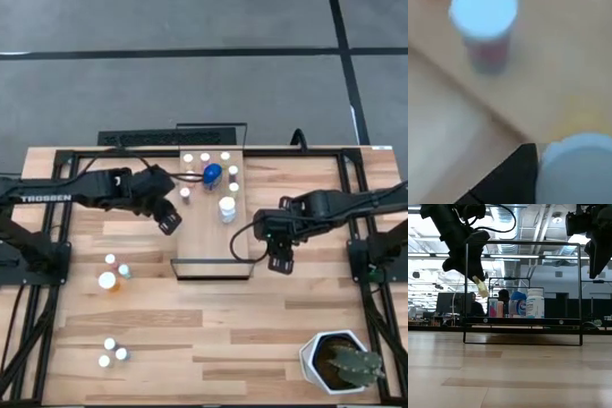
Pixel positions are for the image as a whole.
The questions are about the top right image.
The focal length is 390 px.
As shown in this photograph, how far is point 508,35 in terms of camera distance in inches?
6.40

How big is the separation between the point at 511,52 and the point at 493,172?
0.442 ft

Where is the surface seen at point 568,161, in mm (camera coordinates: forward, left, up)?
(89, -14, -14)

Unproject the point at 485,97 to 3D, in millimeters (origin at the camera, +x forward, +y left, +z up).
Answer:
(210, 13, 3)

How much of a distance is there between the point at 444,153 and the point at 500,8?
0.400 ft

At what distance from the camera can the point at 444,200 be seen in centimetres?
24.1

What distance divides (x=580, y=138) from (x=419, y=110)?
17.7 cm

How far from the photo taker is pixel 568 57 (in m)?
0.22

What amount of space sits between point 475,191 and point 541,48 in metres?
0.15

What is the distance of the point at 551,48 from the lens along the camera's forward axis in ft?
0.71

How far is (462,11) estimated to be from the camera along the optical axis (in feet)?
0.50

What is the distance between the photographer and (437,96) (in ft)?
0.84

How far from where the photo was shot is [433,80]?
0.844 ft

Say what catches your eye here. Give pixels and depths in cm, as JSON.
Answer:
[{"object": "white-capped yellowish bottle", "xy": [590, 189], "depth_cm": 8.8}]

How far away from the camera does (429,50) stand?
21.5 centimetres
